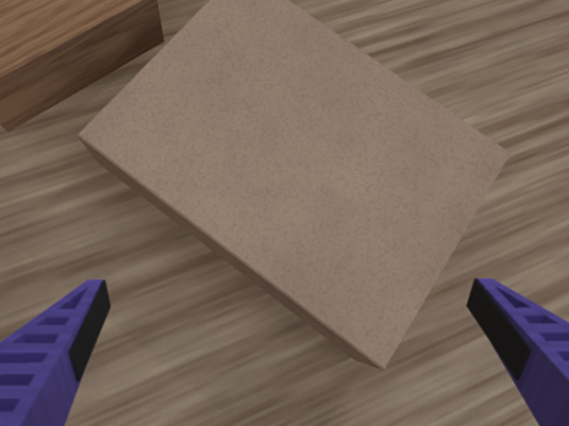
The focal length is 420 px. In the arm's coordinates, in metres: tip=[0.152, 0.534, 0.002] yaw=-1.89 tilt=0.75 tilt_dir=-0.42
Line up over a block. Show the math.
Block: pixel (49, 33)
Where the gripper would land if lowered straight down: (251, 299)
Error right in the picture ≈ -0.090 m
Error up in the picture ≈ 0.111 m
Picture right, in the arm's axes = (cos(yaw), sin(yaw)) = (cos(-1.89), sin(-1.89)) = (-0.314, -0.949)
Picture up, in the arm's axes = (-sin(yaw), cos(yaw)) = (0.949, -0.314)
Move = error right × picture right + error up × picture up = -0.090 × (-0.314, -0.949) + 0.111 × (0.949, -0.314) = (0.134, 0.051) m
Goal = tip + move = (0.152, 0.534) + (0.134, 0.051) = (0.286, 0.585) m
Distance to move = √(0.134² + 0.051²) = 0.143 m
Lined up to begin with (within 0.02 m)? 0.143 ≥ 0.02, so no
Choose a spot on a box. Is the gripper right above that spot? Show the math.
Box: pixel (300, 164)
Where the gripper would land if lowered straight down: (251, 299)
Error right in the picture ≈ 0.018 m
Error up in the picture ≈ 0.055 m
Picture right, in the arm's axes = (cos(yaw), sin(yaw)) = (cos(-1.89), sin(-1.89)) = (-0.314, -0.949)
Picture up, in the arm's axes = (-sin(yaw), cos(yaw)) = (0.949, -0.314)
Move = error right × picture right + error up × picture up = 0.018 × (-0.314, -0.949) + 0.055 × (0.949, -0.314) = (0.047, -0.034) m
Goal = tip + move = (0.152, 0.534) + (0.047, -0.034) = (0.199, 0.500) m
Distance to move = √(0.047² + (-0.034)²) = 0.058 m
Lined up (within 0.02 m)? 0.058 ≥ 0.02, so no
